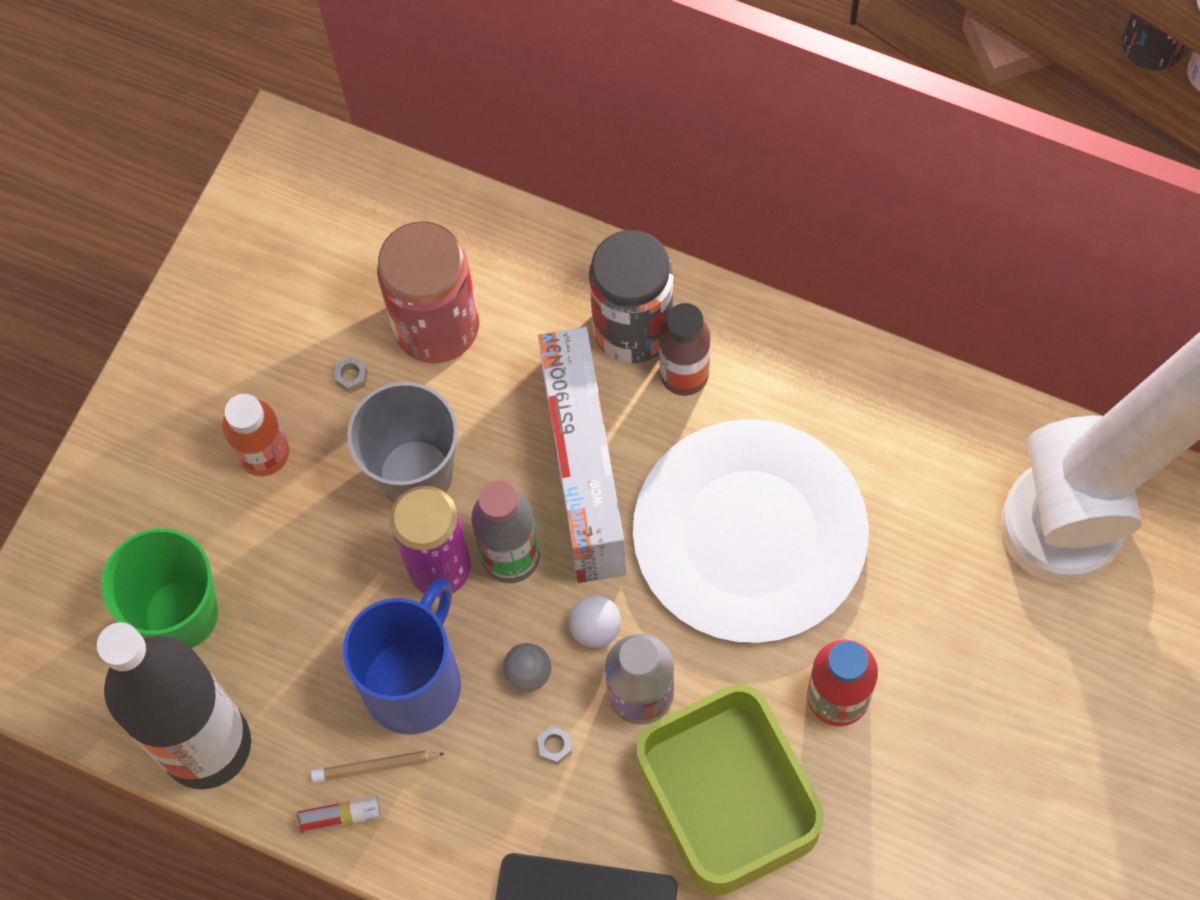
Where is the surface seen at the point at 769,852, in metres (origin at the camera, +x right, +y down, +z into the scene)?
(0.135, 0.320, 1.760)

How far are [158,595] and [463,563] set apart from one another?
26.3 cm

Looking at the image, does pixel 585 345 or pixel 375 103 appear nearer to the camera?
pixel 585 345

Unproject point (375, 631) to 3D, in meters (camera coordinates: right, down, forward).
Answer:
(-0.180, 0.146, 1.776)

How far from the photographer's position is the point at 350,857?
1772mm

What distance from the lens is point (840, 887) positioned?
175.1 centimetres

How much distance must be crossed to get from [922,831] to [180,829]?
1.217m

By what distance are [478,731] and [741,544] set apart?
0.268 m

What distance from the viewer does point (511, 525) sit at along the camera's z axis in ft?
5.712

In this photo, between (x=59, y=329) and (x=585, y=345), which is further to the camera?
(x=59, y=329)

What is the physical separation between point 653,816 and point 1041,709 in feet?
1.073

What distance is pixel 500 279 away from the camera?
76.70 inches

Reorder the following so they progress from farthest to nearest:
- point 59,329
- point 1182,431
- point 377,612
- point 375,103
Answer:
point 59,329 > point 375,103 > point 377,612 > point 1182,431

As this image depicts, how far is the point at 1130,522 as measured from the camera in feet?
5.637

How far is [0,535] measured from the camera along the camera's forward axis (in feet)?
9.312

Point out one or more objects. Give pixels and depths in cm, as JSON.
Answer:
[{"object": "cup", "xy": [161, 586], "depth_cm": 185.1}, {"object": "battery", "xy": [338, 814], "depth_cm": 176.6}]

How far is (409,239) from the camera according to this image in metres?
1.814

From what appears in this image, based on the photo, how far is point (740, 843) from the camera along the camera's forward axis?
1.763m
